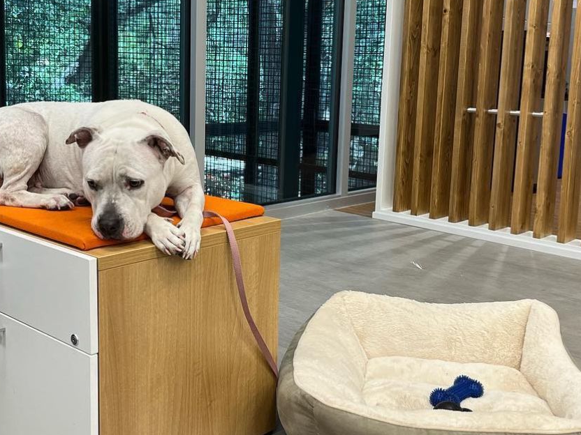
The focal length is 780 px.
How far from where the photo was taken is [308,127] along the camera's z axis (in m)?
5.31

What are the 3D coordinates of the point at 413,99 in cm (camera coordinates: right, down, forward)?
(76, -74, 489)

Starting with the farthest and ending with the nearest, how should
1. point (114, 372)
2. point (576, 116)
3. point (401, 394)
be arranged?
point (576, 116), point (401, 394), point (114, 372)

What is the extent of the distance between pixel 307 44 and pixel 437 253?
1.81 metres

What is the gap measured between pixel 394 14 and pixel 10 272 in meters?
3.65

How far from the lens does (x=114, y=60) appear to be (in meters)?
4.05

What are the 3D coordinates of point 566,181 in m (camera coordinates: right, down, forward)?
(1.47, -0.19, 4.22)

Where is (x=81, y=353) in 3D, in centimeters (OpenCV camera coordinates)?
(-44, 28, 163)

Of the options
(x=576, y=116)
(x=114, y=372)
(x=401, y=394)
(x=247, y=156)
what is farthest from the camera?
(x=247, y=156)

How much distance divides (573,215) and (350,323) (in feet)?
7.75

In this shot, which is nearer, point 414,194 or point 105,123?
point 105,123

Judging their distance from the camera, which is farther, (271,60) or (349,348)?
(271,60)

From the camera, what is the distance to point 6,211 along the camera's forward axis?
188 centimetres

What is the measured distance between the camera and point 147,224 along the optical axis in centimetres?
175

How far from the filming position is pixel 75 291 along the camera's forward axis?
1.61 m

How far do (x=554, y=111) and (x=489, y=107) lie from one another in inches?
15.8

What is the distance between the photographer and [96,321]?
63.0 inches

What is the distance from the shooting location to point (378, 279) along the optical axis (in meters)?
3.56

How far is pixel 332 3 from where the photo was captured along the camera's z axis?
5268 mm

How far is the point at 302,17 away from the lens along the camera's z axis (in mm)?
5055

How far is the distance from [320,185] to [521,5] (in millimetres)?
1830

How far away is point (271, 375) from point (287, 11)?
11.0 feet

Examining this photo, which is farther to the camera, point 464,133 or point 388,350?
point 464,133
